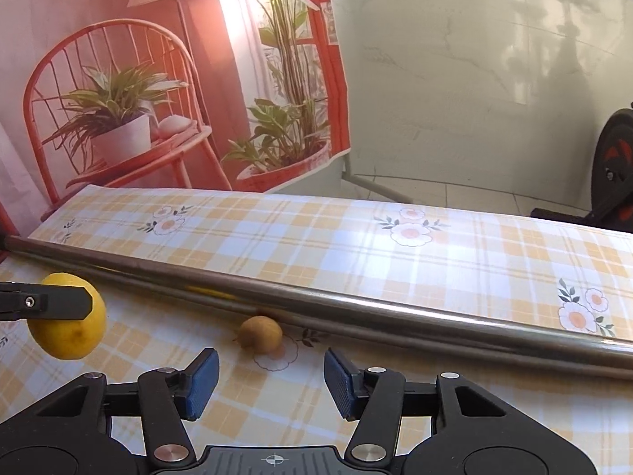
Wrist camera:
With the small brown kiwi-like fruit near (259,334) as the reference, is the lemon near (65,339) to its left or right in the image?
left
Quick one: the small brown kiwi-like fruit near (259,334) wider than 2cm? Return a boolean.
True
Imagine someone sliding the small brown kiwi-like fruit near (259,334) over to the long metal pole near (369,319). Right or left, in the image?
right
